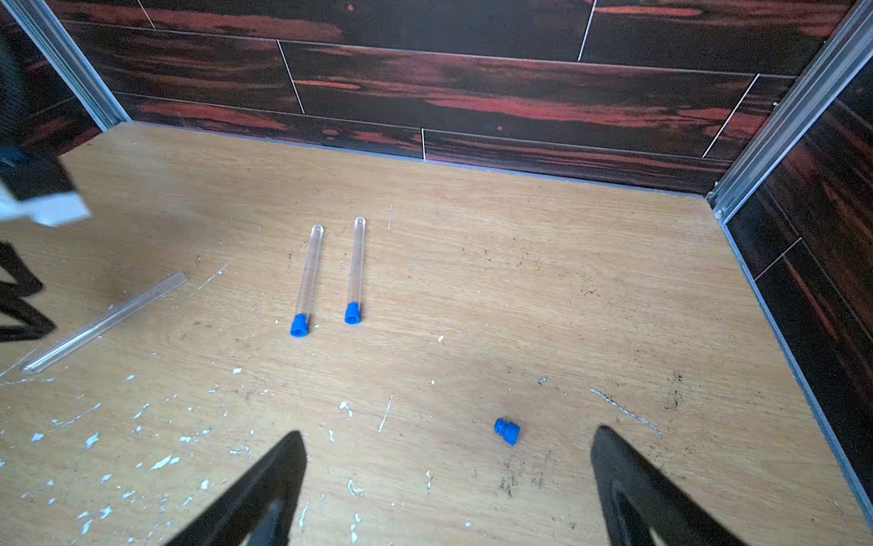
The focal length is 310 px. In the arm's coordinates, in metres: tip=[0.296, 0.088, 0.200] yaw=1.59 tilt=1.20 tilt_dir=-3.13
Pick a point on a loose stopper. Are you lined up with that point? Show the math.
Loose stopper: at (508, 431)
Where the gripper would land if lowered vertically: (441, 519)
Gap right in the picture ≈ 0.057 m
Gap up in the picture ≈ 0.057 m
Picture right, in the arm's axes = (cos(yaw), sin(yaw)) = (cos(1.59), sin(1.59)) = (-0.019, 1.000)
Picture up, in the arm's axes = (-sin(yaw), cos(yaw)) = (-1.000, -0.019)
Move = gap right × picture right + gap up × picture up = 0.057 × (-0.019, 1.000) + 0.057 × (-1.000, -0.019) = (-0.058, 0.056) m
Target = tip + move = (0.296, 0.088) + (-0.058, 0.056) = (0.238, 0.144) m
Distance to move = √((-0.058)² + 0.056²) = 0.081 m
Lined up (within 0.02 m)? 0.081 ≥ 0.02, so no
